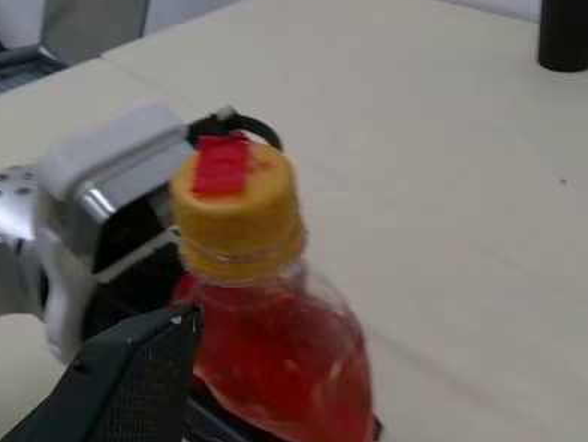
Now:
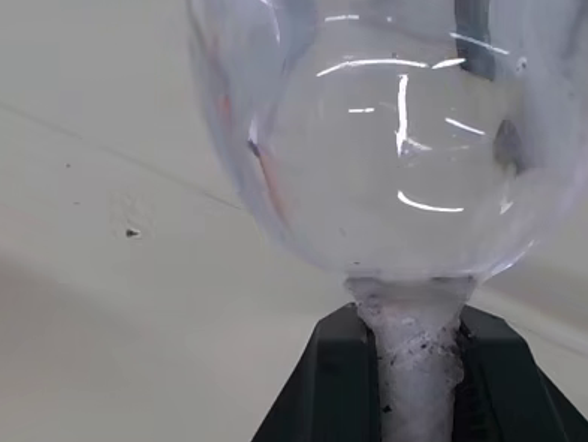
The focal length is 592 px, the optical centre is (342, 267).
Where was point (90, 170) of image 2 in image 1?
hidden
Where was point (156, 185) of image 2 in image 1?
[300, 160]
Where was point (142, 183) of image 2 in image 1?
[293, 159]
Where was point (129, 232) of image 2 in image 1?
hidden
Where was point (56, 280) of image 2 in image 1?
hidden
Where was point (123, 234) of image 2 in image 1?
hidden
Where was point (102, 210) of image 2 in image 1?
hidden
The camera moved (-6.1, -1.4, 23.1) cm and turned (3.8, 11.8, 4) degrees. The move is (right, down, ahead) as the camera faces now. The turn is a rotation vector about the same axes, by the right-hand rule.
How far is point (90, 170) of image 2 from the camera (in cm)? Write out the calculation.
Match in image 1: hidden, so can't triangulate
Estimated depth ≈ 29.2 cm
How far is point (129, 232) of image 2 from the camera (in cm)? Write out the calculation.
Match in image 1: hidden, so can't triangulate
Estimated depth ≈ 25.0 cm
